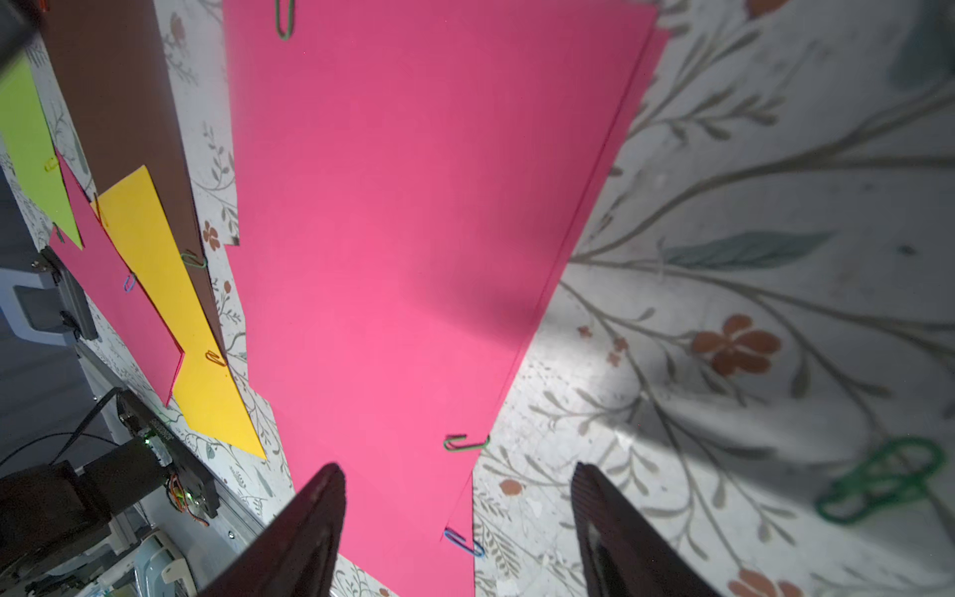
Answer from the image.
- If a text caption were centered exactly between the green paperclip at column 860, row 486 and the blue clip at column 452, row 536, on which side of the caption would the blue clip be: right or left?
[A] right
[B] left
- B
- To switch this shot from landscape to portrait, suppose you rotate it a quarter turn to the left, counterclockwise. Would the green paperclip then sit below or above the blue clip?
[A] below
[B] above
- B
